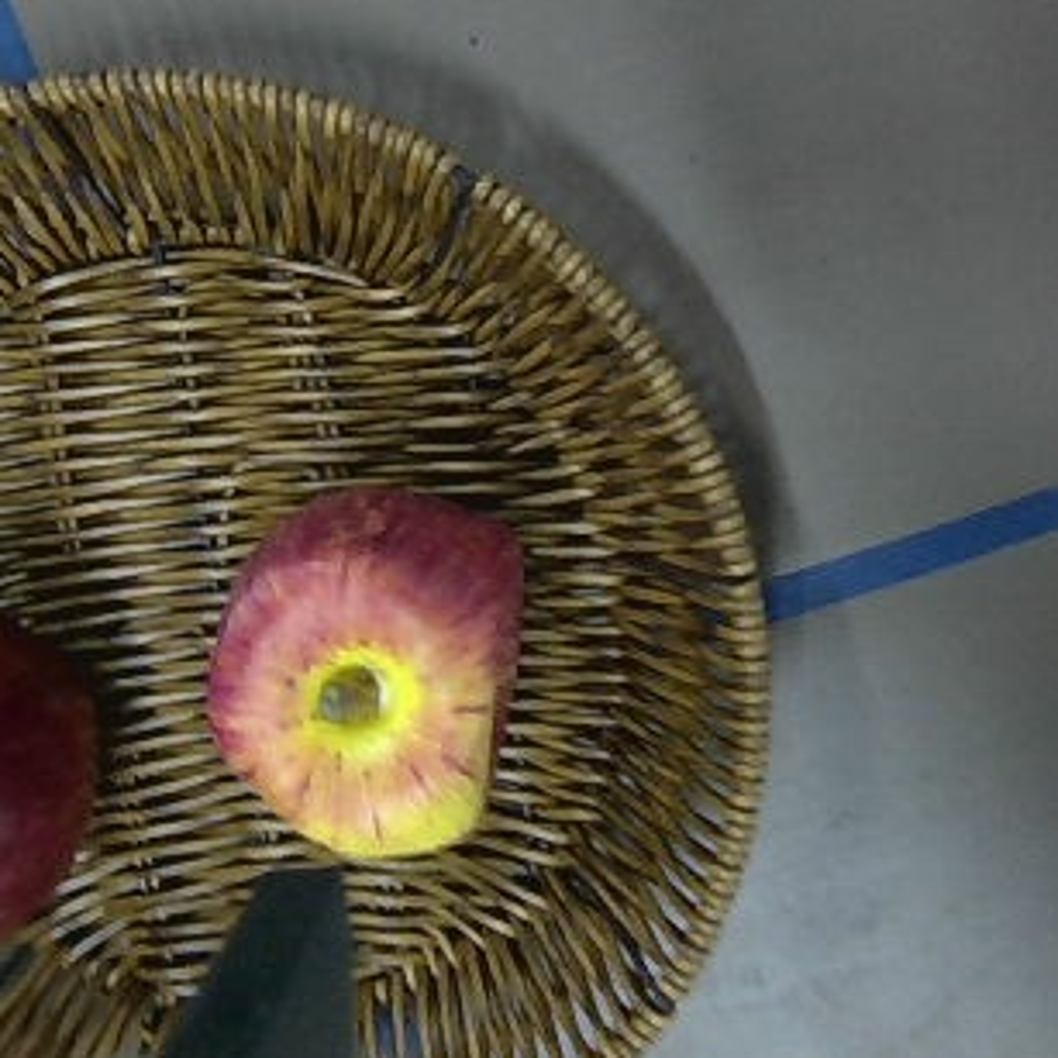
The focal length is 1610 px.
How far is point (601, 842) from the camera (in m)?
0.37
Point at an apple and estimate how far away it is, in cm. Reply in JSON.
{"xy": [373, 615], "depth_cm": 30.6}
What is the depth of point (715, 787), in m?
0.35
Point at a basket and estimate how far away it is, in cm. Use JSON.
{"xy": [91, 322], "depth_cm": 36.8}
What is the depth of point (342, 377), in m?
0.37
